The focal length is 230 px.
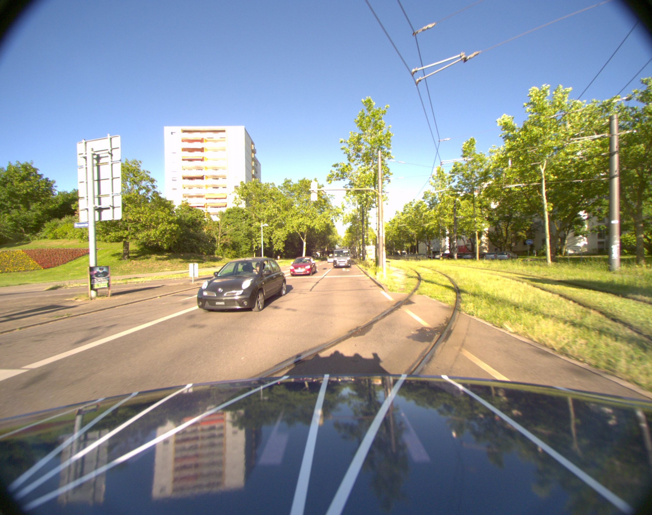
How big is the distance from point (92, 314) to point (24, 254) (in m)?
31.6

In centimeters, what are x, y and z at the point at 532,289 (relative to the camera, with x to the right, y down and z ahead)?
(723, 102, 807)

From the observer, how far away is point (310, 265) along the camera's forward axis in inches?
670

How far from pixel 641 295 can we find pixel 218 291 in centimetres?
1191

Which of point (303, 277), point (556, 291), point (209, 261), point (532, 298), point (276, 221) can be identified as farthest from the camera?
point (276, 221)

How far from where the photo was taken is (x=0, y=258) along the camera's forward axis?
2346cm

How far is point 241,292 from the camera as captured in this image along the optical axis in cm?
611

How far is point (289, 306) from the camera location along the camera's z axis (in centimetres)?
743

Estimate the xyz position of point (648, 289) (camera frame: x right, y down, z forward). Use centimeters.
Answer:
(955, 88, 681)

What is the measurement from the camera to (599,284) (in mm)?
8380

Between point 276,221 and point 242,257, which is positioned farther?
point 276,221

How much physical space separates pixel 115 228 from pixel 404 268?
29037mm

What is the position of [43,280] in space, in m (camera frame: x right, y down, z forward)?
(-23.38, 1.70, 18.85)

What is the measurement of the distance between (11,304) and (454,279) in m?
18.8

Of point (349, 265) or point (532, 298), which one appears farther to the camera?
point (349, 265)

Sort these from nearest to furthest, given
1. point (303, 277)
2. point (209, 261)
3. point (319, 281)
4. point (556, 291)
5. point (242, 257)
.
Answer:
1. point (556, 291)
2. point (319, 281)
3. point (303, 277)
4. point (209, 261)
5. point (242, 257)

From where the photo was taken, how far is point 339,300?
304 inches

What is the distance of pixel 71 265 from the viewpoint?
2330cm

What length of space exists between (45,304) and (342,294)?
36.6 feet

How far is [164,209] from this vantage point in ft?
90.3

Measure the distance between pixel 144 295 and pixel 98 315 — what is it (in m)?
3.24

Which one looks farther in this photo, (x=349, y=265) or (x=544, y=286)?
(x=349, y=265)

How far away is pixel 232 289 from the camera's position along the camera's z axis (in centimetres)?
593
